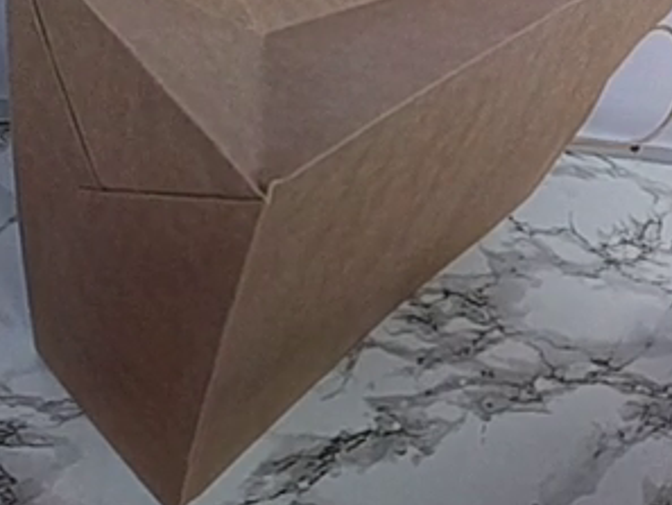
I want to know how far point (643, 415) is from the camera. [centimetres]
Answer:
~47.0 centimetres.
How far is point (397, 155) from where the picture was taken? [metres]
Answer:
~0.218 metres.
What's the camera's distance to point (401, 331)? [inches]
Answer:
~18.2 inches.
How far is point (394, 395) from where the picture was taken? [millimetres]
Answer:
~437 millimetres.
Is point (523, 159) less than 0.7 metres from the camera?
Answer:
Yes.
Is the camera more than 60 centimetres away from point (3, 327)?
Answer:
No.
